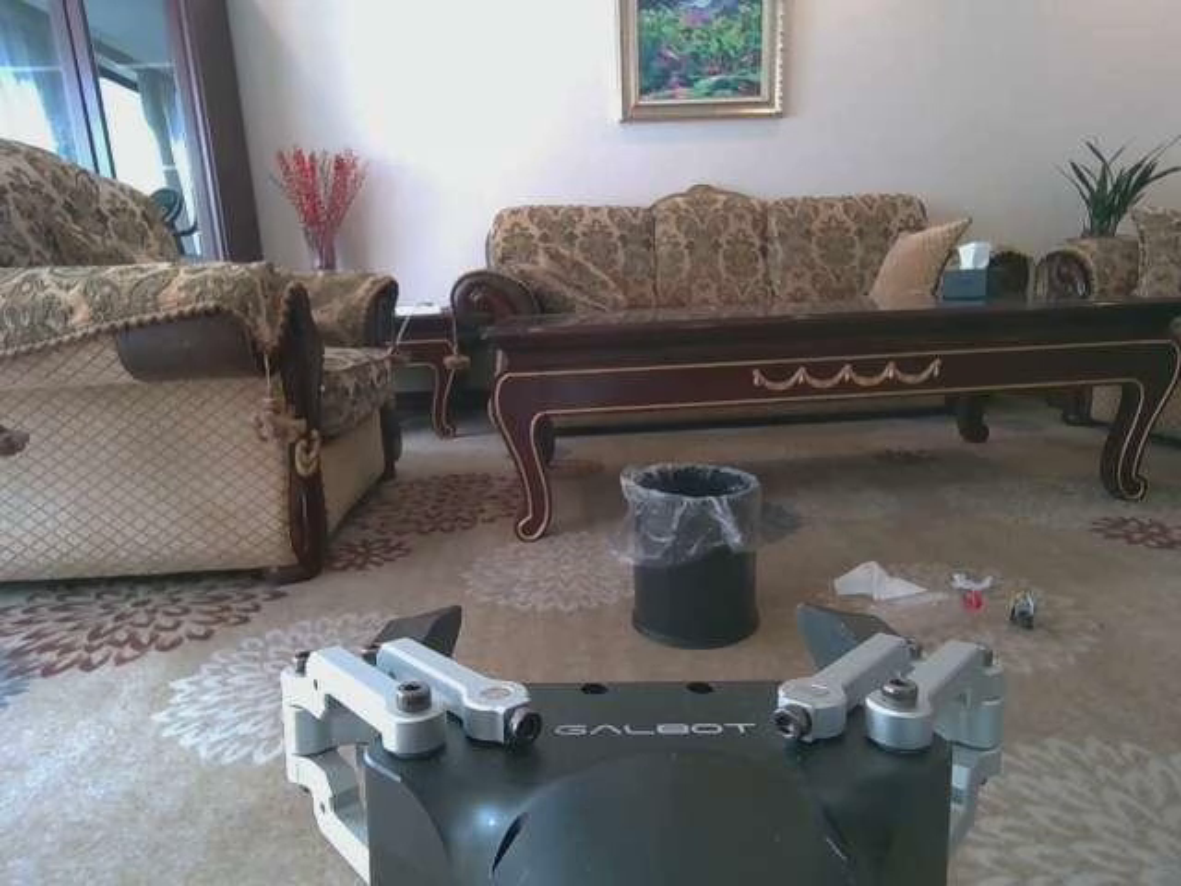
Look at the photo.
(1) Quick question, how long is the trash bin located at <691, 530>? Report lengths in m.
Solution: ~0.330 m
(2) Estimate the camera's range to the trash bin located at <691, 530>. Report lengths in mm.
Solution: ~1177 mm
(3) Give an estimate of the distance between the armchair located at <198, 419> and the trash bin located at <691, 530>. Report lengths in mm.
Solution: ~1003 mm
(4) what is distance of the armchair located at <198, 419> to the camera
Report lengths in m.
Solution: ~1.447 m
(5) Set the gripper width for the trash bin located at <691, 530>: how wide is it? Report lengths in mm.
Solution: ~221 mm
